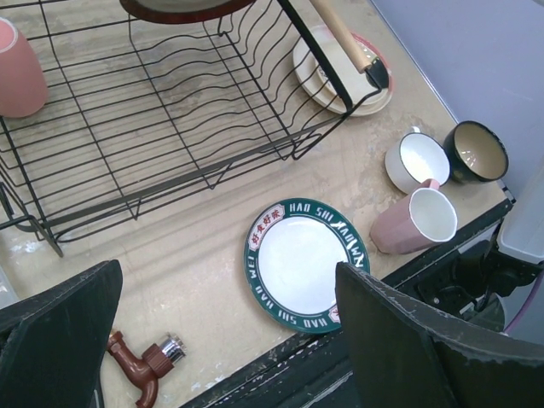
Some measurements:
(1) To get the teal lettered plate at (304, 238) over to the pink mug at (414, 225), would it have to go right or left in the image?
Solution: Right
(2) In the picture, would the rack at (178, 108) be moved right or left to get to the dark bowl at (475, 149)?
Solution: Right
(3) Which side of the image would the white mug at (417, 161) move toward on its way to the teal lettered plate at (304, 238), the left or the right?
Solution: Left
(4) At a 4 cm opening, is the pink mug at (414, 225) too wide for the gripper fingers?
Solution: Yes
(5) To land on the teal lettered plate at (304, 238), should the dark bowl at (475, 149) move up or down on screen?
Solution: Down
